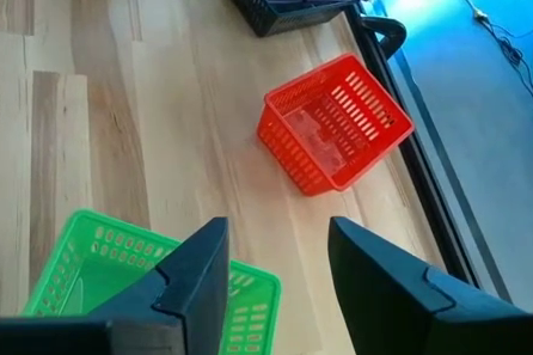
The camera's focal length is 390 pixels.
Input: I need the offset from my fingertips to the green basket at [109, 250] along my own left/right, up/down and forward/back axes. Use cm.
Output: 11 to the left, 10 down and 14 forward
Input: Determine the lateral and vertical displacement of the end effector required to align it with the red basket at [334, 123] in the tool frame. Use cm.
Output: 9 to the right and 6 down
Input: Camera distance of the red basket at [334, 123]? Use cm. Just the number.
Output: 46
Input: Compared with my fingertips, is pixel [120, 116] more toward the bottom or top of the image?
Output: top
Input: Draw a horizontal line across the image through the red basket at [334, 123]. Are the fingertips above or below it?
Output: below
